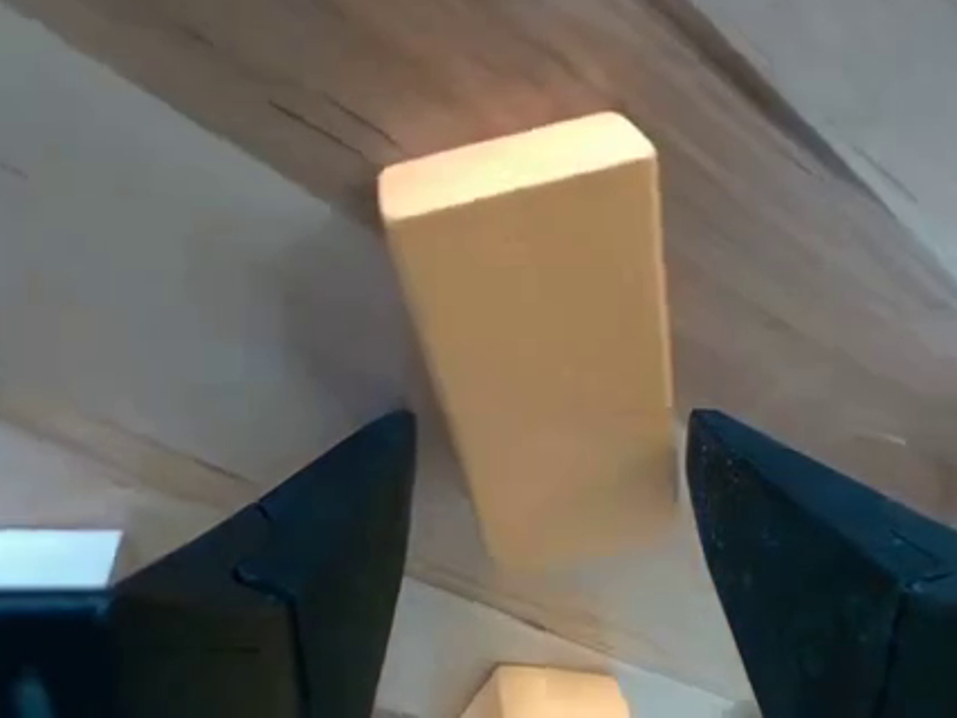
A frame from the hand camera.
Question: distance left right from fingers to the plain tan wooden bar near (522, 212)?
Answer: left by 7 mm

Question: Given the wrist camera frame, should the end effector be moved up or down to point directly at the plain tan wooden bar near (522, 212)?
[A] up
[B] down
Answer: A

